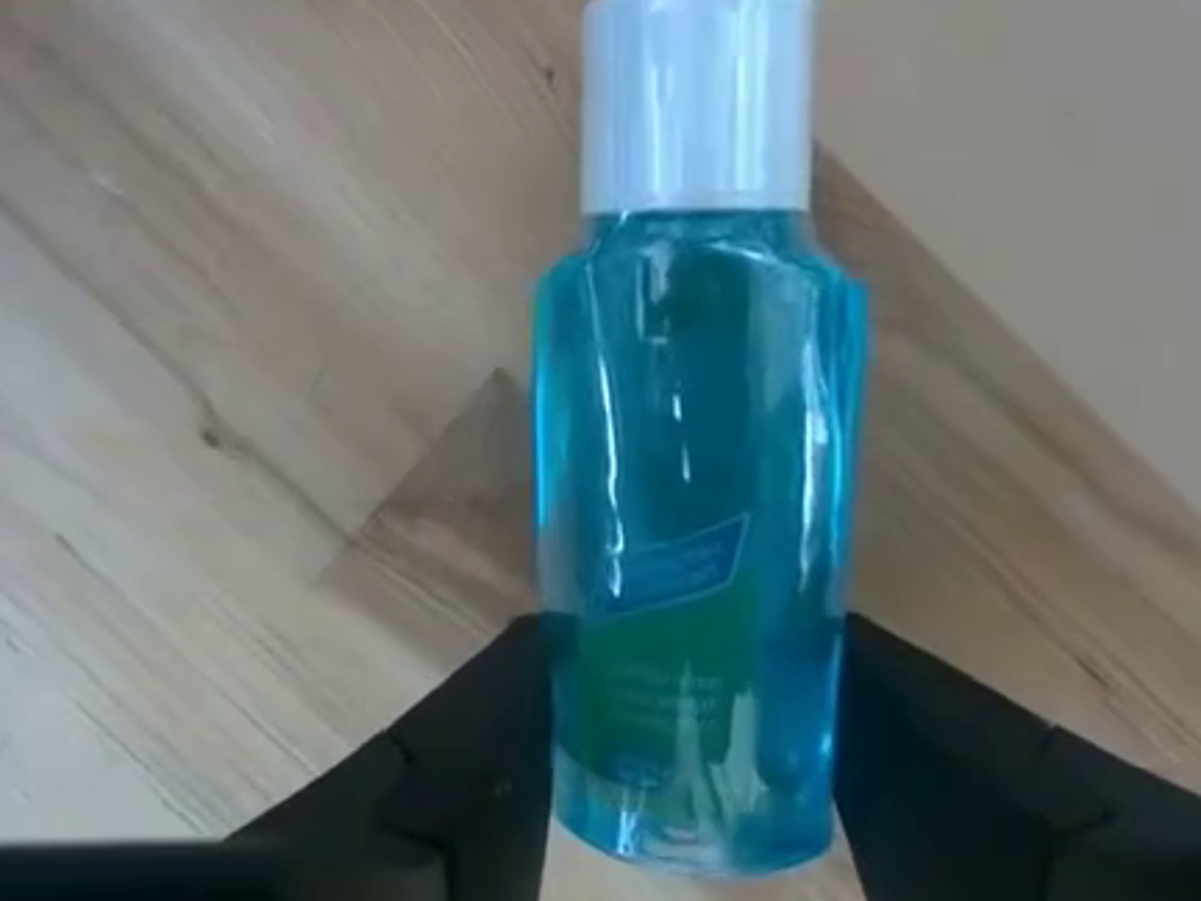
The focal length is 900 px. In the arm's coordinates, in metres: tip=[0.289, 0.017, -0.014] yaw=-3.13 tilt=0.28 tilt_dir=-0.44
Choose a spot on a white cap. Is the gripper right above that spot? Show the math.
White cap: at (696, 101)
Spot straight below the gripper: (694, 633)
Gap right in the image ~ 0.002 m
Gap up in the image ~ 0.058 m
Image right, in the arm's axes = (cos(yaw), sin(yaw)) = (cos(-3.13), sin(-3.13)) = (-1.000, -0.012)
Image up, in the arm's axes = (-sin(yaw), cos(yaw)) = (0.012, -1.000)
Move = gap right * image right + gap up * image up = 0.002 * (-1.000, -0.012) + 0.058 * (0.012, -1.000) = (-0.001, -0.058) m
Goal = tip + move = (0.289, 0.017) + (-0.001, -0.058) = (0.288, -0.041) m
Length of the move = sqrt((-0.001)**2 + (-0.058)**2) = 0.058 m
Lined up (within 0.02 m)? 0.058 >= 0.02, so no
